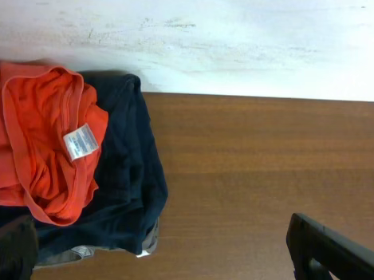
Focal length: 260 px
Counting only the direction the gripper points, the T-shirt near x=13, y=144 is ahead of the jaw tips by 0.184 meters.
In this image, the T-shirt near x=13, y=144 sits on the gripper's left.
